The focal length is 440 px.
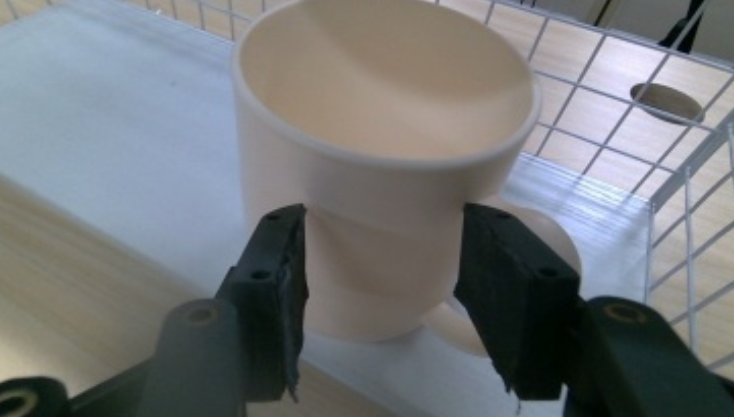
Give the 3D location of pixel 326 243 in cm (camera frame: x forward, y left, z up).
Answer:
(10.6, 1.0, -0.8)

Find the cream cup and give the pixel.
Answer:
[387, 153]

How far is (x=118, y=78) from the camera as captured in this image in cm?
24.9

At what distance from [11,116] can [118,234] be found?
10.6cm

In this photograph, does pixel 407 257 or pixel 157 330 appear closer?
pixel 407 257

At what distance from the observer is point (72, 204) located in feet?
0.61

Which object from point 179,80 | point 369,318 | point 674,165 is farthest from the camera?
point 674,165

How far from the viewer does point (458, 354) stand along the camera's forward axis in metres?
0.17

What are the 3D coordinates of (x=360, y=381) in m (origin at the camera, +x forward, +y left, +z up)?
(0.158, 0.002, -0.062)

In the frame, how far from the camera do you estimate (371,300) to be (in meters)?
0.13

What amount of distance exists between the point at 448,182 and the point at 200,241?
128 millimetres

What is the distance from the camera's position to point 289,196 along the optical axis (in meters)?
0.10

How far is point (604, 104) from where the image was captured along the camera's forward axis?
0.32 metres

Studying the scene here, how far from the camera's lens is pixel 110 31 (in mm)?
282

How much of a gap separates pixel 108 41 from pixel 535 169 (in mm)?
270

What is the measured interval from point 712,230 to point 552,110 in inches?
4.51

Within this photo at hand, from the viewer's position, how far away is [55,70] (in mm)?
248

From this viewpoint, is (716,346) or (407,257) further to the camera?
(716,346)
